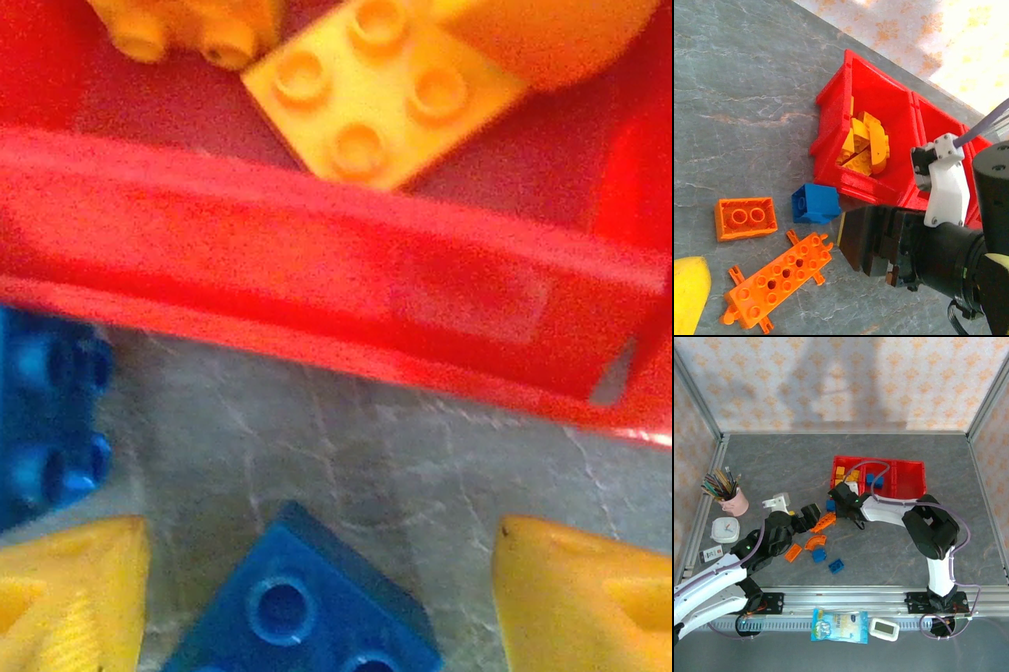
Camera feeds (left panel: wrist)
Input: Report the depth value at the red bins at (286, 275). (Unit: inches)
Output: 2.9 in
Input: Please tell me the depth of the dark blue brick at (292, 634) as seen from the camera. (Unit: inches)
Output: 3.3 in
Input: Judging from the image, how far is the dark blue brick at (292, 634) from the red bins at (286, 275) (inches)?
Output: 2.0 in
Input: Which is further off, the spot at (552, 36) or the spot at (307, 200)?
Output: the spot at (552, 36)
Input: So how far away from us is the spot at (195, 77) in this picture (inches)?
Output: 4.5 in
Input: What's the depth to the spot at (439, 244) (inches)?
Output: 2.6 in
